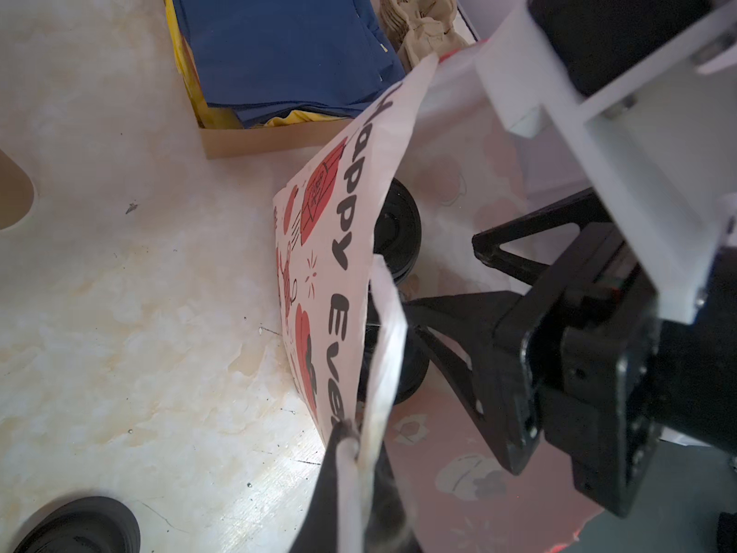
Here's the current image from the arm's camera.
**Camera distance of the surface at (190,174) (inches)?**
13.1in

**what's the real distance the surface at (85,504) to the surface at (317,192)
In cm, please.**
33.2cm

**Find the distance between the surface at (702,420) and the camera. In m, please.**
0.095m

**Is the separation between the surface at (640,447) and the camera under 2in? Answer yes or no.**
No

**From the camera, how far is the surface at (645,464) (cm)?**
11.5cm

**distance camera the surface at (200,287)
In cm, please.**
32.3cm

